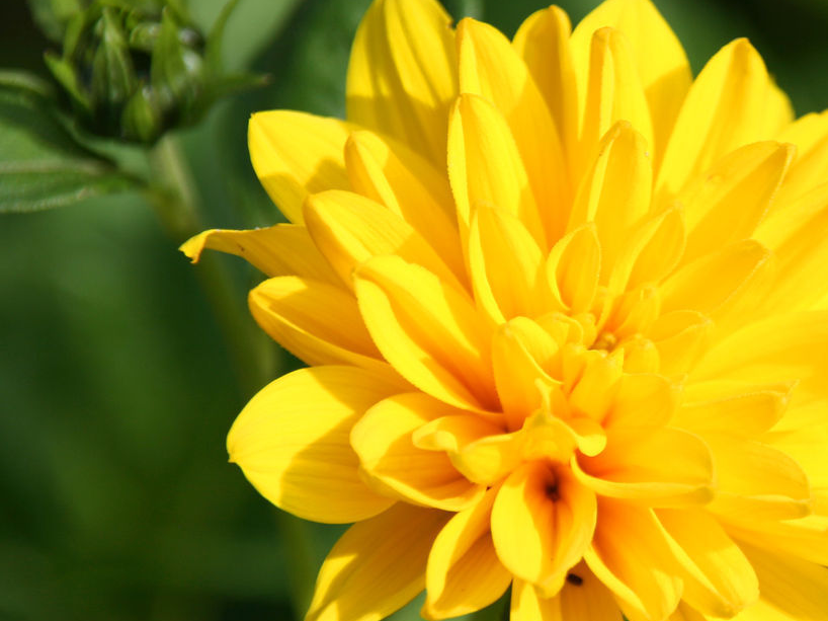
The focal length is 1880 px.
[request] Whats the length of the green sepal seen at 112,70
Report lengths in inches.
[reply] The object referred to as the green sepal seen at 112,70 is roughly 0.5 in long.
[request] Estimate the camera's range to the green sepal seen at 112,70. Report lengths in inches.
[reply] The distance from the camera to the green sepal seen at 112,70 comes out to 8.0 in.
[request] Where along the depth axis is the flower bud seen at 130,51, counting from the camera? Report lengths in inches.
[reply] Relative to the camera, the flower bud seen at 130,51 sits at a depth of 8.2 in.
